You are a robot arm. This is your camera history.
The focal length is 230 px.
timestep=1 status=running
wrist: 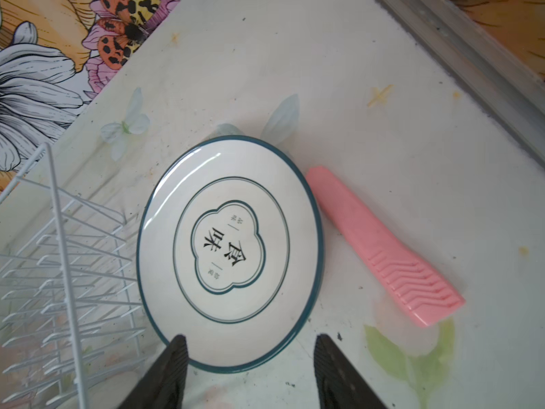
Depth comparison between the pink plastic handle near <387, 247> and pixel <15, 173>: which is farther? pixel <15, 173>
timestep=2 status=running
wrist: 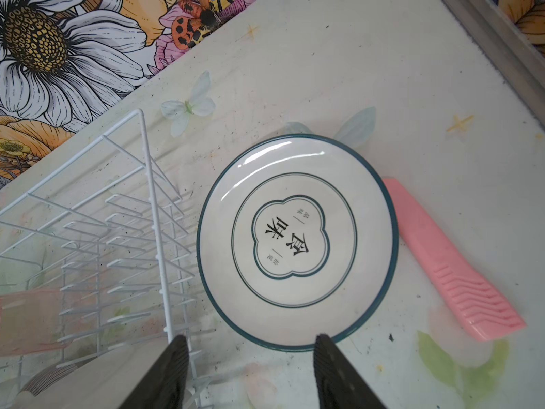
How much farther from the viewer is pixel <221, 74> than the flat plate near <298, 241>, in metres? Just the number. 0.128
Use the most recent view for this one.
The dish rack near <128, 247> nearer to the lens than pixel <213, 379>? nope
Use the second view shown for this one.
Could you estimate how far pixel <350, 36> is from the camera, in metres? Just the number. 0.306
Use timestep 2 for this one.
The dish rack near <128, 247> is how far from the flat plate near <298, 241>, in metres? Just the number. 0.272
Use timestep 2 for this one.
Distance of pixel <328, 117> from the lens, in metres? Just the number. 0.285
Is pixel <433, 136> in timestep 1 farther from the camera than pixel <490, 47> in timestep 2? nope
